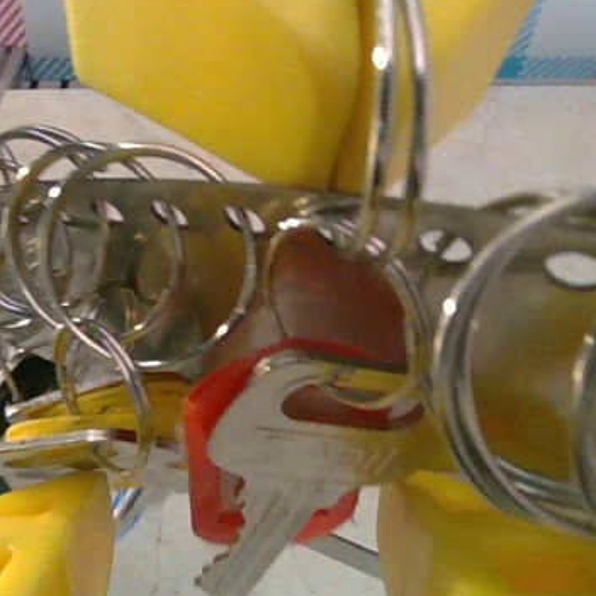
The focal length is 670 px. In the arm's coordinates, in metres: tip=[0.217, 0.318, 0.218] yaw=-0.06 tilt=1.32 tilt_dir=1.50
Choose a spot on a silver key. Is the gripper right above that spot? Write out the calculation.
Silver key: pixel (269, 464)
Going straight down, the gripper lands at: (245, 505)
Offset right in the picture ≈ 0.001 m
Offset up in the picture ≈ -0.005 m (measured in the arm's xy plane; from this camera angle, the point appears above the landing spot)
Picture right, in the arm's axes = (cos(yaw), sin(yaw)) = (cos(-0.06), sin(-0.06)) = (0.998, -0.060)
Picture up, in the arm's axes = (-sin(yaw), cos(yaw)) = (0.060, 0.998)
Move = offset right × picture right + offset up × picture up = 0.001 × (0.998, -0.060) + (-0.005) × (0.060, 0.998) = (0.001, -0.005) m
Goal = tip + move = (0.217, 0.318) + (0.001, -0.005) = (0.218, 0.313) m
Distance to move = √(0.001² + (-0.005)²) = 0.005 m
Lined up (within 0.02 m)? 0.005 < 0.02, so yes
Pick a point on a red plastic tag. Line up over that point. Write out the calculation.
Red plastic tag: pixel (208, 466)
Going straight down, the gripper lands at: (245, 505)
Offset right in the picture ≈ -0.006 m
Offset up in the picture ≈ -0.003 m
Picture right, in the arm's axes = (cos(yaw), sin(yaw)) = (cos(-0.06), sin(-0.06)) = (0.998, -0.060)
Picture up, in the arm's axes = (-sin(yaw), cos(yaw)) = (0.060, 0.998)
Move = offset right × picture right + offset up × picture up = -0.006 × (0.998, -0.060) + (-0.003) × (0.060, 0.998) = (-0.006, -0.003) m
Goal = tip + move = (0.217, 0.318) + (-0.006, -0.003) = (0.211, 0.315) m
Distance to move = √((-0.006)² + (-0.003)²) = 0.007 m
Lined up to begin with (within 0.02 m)? 0.007 < 0.02, so yes
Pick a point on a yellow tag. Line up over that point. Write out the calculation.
Yellow tag: pixel (65, 430)
Going straight down, the gripper lands at: (245, 505)
Offset right in the picture ≈ -0.024 m
Offset up in the picture ≈ 0.003 m
Picture right, in the arm's axes = (cos(yaw), sin(yaw)) = (cos(-0.06), sin(-0.06)) = (0.998, -0.060)
Picture up, in the arm's axes = (-sin(yaw), cos(yaw)) = (0.060, 0.998)
Move = offset right × picture right + offset up × picture up = -0.024 × (0.998, -0.060) + 0.003 × (0.060, 0.998) = (-0.024, 0.004) m
Goal = tip + move = (0.217, 0.318) + (-0.024, 0.004) = (0.193, 0.322) m
Distance to move = √((-0.024)² + 0.004²) = 0.024 m
Lined up to begin with (within 0.02 m)? 0.024 ≥ 0.02, so no
